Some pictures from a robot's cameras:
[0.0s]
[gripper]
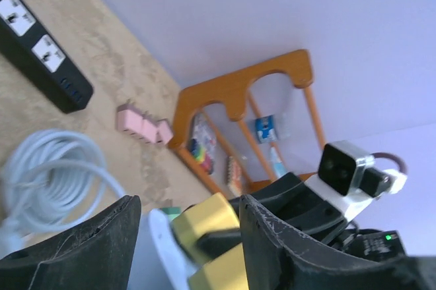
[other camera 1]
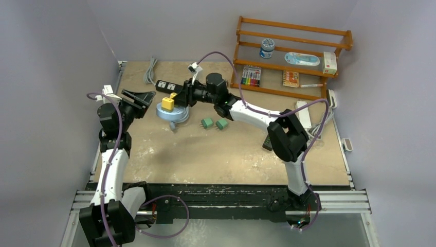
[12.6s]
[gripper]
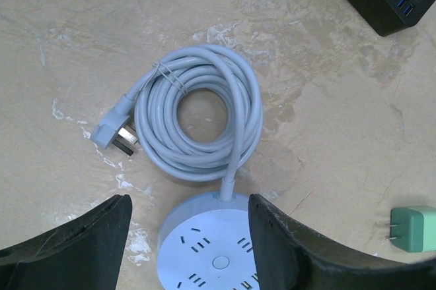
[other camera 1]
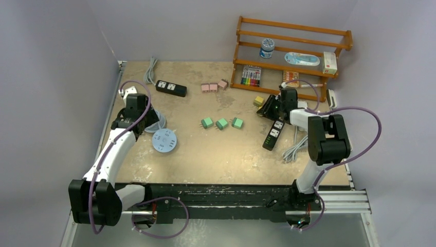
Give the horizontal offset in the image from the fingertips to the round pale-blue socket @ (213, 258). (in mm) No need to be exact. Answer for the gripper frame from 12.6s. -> Right 16 mm
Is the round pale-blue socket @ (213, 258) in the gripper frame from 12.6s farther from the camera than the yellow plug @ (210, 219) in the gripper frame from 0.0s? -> Yes
